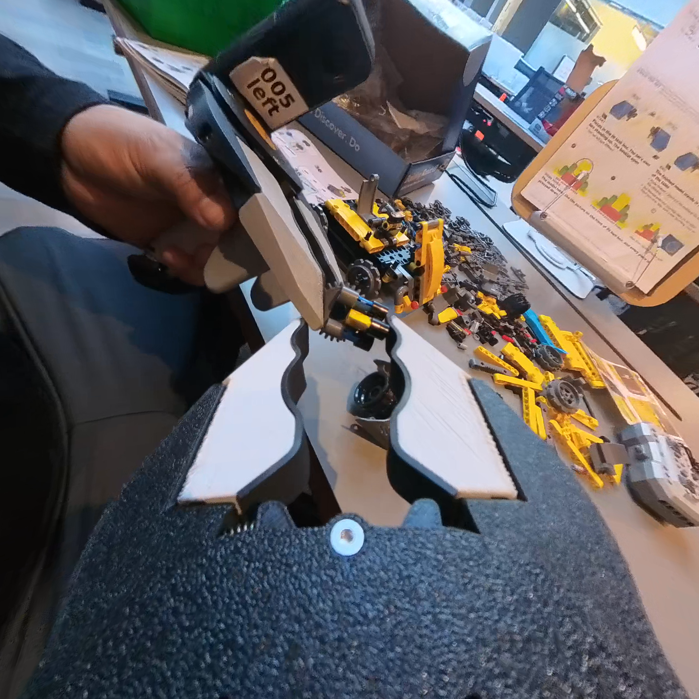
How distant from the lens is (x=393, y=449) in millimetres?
73

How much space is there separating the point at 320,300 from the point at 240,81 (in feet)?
0.49

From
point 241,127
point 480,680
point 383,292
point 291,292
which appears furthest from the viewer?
point 383,292

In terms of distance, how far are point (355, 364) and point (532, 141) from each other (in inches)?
75.53

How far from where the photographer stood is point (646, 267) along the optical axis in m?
0.51

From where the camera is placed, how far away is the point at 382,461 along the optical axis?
207 millimetres

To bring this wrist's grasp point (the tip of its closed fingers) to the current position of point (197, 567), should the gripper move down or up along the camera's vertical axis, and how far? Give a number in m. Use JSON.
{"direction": "down", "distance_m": 0.049}

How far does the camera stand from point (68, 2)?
181.9 cm

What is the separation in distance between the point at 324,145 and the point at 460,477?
0.55 m

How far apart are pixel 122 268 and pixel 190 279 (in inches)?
7.35

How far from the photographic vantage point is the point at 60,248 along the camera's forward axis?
29.2 centimetres

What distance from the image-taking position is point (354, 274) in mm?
279

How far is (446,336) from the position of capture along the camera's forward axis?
0.33 m

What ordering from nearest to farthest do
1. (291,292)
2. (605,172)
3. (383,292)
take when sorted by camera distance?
(291,292), (383,292), (605,172)

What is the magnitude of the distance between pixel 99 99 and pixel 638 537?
1.740 ft

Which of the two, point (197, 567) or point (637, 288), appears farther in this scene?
point (637, 288)

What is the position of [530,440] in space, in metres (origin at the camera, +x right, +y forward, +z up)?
(0.046, 0.075, -0.023)

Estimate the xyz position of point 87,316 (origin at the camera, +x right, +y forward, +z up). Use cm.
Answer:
(-23.6, 26.5, 2.9)

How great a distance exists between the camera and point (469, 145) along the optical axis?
2.25 m

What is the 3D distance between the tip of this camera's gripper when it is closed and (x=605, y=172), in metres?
0.62

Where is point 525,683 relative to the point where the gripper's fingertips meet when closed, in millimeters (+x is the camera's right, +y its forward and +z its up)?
(23, -115, -57)

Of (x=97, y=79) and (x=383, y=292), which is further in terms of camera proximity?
(x=97, y=79)

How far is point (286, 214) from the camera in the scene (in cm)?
13.9

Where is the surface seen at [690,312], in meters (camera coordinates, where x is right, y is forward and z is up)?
(1.656, 1.425, 0.181)

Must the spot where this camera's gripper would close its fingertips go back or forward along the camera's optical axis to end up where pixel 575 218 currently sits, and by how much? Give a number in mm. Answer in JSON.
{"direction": "forward", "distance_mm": 363}

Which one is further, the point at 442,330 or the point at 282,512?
the point at 442,330

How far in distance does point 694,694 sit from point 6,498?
0.46m
